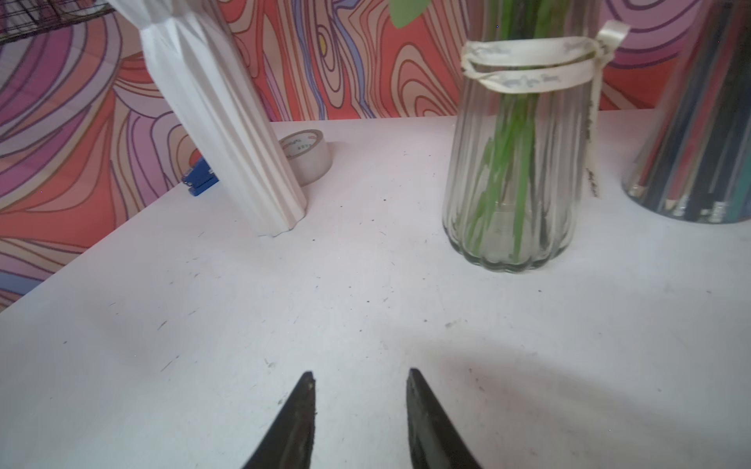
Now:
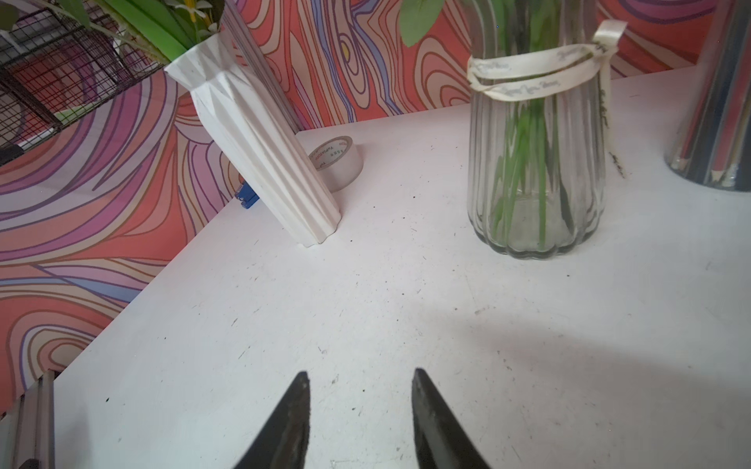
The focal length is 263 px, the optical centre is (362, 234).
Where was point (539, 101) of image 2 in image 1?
[534, 100]
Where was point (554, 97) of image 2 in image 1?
[550, 99]
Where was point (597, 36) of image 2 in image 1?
[601, 35]
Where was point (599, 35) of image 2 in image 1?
[603, 34]
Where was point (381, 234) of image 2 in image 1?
[347, 235]
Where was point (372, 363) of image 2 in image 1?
[328, 380]
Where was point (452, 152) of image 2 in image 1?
[425, 160]
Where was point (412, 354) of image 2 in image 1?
[376, 370]
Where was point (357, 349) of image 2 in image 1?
[311, 363]
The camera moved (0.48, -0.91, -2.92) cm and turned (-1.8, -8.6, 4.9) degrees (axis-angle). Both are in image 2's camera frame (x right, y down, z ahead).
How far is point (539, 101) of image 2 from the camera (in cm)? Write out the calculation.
Same point in image 1: (534, 100)
Lens distortion: small, but non-square pixels can throw off triangulation
Depth by eye ≈ 16.2 cm
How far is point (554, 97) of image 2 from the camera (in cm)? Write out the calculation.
Same point in image 1: (550, 99)
Lens distortion: small, but non-square pixels can throw off triangulation
Depth by eye ≈ 16.0 cm
